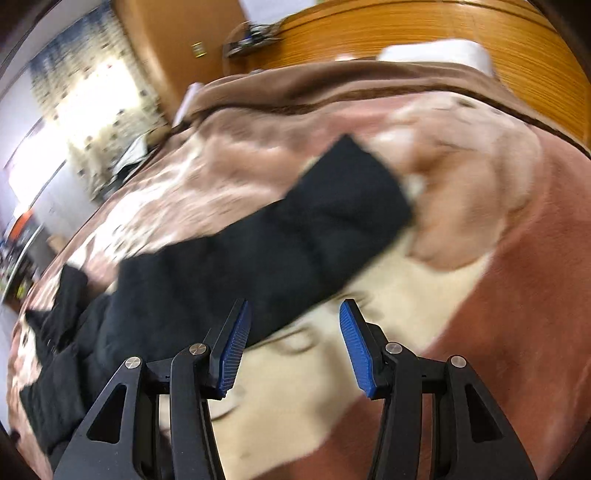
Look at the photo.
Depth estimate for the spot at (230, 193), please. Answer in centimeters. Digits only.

38.0

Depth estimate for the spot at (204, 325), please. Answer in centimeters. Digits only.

20.2

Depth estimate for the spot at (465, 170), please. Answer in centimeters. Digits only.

13.4

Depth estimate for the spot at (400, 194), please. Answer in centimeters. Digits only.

19.7

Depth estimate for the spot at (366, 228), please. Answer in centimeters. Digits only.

22.0

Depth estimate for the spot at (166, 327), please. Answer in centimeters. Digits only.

19.3

